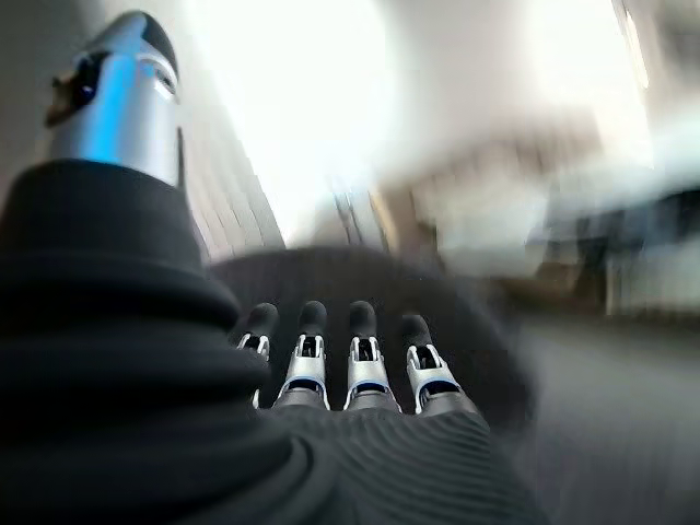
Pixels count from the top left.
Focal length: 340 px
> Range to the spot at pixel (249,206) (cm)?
Estimated at 178.1 cm.
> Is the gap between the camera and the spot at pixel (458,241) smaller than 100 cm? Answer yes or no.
No
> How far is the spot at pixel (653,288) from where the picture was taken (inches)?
Around 45.2 in.
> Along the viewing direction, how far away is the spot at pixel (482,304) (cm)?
About 54.5 cm from the camera.
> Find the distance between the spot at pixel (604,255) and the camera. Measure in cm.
Roughly 119.2 cm from the viewpoint.
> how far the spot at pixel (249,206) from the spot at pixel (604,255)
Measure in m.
That's roughly 1.473 m.
